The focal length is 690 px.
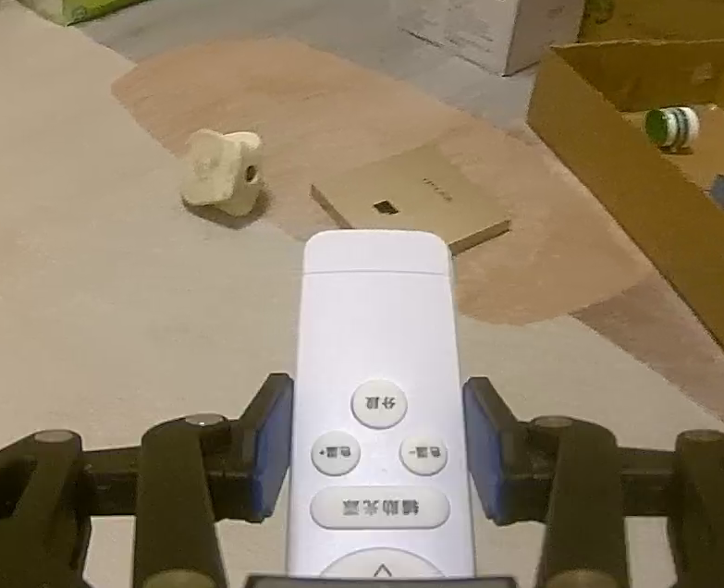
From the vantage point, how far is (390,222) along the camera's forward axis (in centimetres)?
38.8

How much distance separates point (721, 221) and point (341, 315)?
259 millimetres

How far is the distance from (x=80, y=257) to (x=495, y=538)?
0.842 ft

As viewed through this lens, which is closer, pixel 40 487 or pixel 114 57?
pixel 40 487

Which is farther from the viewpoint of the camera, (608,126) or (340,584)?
(608,126)

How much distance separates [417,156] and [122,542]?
0.295 meters

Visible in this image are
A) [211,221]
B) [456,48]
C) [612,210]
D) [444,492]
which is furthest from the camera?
[456,48]

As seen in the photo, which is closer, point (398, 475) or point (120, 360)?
point (398, 475)

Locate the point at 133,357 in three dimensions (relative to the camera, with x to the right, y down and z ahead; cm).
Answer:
(-10.9, 3.1, 31.6)

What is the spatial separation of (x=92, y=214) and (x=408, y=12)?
348mm

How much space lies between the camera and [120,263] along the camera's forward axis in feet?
1.176

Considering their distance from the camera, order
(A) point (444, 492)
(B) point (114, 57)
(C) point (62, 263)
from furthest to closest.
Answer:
(B) point (114, 57)
(C) point (62, 263)
(A) point (444, 492)

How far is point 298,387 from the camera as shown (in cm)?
15.0

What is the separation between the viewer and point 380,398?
148 millimetres

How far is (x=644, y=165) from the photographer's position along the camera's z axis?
378 mm

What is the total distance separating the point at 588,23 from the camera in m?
0.602

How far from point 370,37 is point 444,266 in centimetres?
45.7

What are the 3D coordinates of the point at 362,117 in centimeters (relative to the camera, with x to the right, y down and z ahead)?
(0.0, -12.5, 48.1)

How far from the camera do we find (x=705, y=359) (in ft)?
1.129

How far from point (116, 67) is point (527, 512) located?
0.507 m

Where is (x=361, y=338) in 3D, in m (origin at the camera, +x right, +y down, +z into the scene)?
(0.000, 0.010, 0.158)

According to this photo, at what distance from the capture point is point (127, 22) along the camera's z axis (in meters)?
0.563

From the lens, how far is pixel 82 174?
40.8 cm
